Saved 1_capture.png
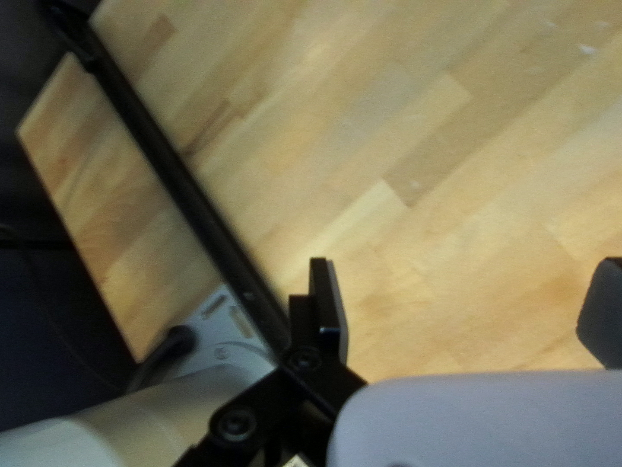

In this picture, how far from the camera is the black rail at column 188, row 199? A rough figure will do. I'd say 36 centimetres.
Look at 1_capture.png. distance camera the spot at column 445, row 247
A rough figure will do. Roughly 30 centimetres.
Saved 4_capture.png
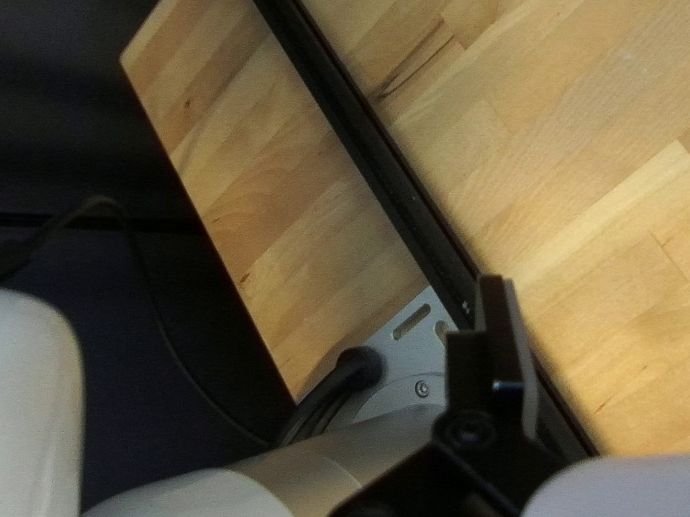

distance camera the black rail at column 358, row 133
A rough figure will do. Looks like 39 centimetres.
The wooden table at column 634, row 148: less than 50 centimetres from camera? Yes.
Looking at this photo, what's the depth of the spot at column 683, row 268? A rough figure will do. The camera is 30 centimetres from the spot at column 683, row 268.
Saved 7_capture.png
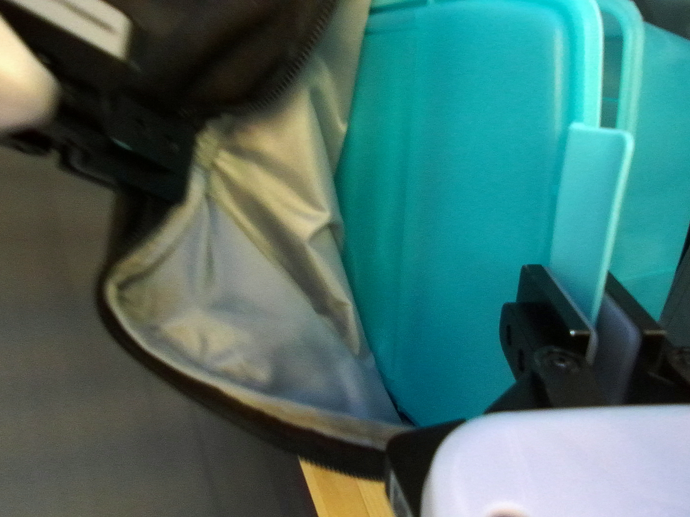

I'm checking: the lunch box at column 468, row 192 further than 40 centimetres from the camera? No.
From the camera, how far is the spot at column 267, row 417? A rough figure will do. The spot at column 267, row 417 sits about 16 centimetres away.
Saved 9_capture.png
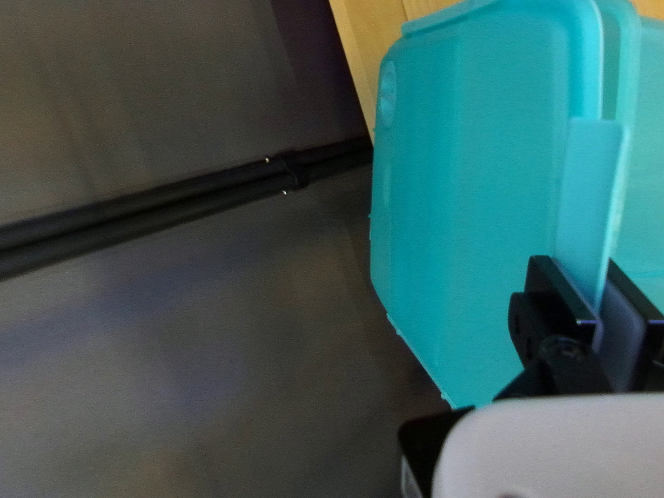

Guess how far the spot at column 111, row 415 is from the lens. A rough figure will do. Close to 45 centimetres.
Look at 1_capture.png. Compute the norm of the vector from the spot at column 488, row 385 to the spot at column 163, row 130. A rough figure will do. 38 centimetres or so.
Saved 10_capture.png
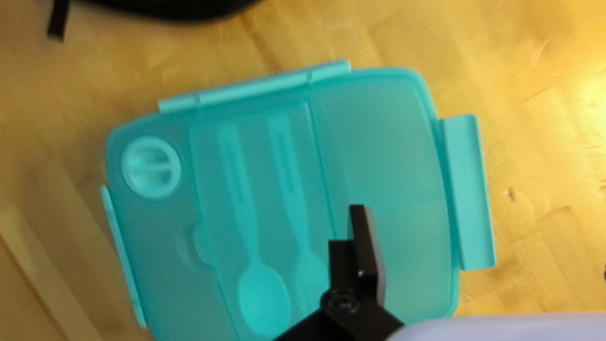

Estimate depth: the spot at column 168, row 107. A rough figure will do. Roughly 29 centimetres.
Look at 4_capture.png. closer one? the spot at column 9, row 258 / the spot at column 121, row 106 The nearer one is the spot at column 9, row 258.
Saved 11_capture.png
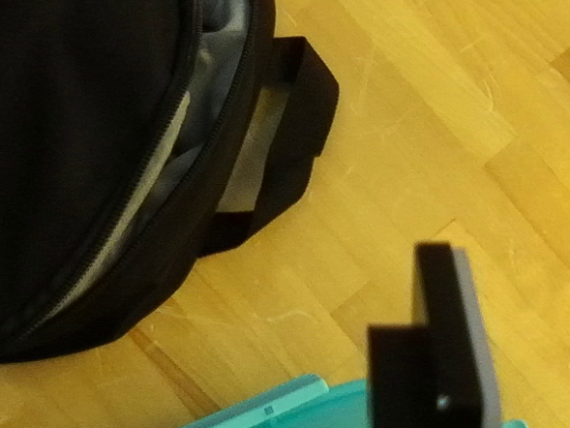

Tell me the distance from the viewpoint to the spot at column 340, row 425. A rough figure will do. Somewhere near 44 centimetres.
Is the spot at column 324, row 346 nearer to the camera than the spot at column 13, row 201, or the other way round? The spot at column 13, row 201 is in front.
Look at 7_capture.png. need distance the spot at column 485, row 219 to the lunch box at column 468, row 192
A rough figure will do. Best guess: 1 centimetre.
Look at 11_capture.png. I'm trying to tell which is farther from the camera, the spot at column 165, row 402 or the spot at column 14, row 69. The spot at column 165, row 402 lies farther out.
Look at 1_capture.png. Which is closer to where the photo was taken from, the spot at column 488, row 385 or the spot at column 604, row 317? The spot at column 488, row 385, it seems.
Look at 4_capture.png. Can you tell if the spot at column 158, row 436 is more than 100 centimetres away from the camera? No.
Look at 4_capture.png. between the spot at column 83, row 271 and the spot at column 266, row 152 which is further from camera The spot at column 83, row 271 sits farther back.
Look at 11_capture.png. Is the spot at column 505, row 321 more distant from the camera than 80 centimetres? No.
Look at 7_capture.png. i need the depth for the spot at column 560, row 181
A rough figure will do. Looks like 14 centimetres.
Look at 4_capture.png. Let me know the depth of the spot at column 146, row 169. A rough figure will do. 87 centimetres from the camera.
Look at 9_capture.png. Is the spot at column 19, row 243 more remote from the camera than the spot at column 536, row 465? Yes.
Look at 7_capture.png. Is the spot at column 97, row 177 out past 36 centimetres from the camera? No.
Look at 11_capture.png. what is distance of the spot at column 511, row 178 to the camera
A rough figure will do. Approximately 53 centimetres.
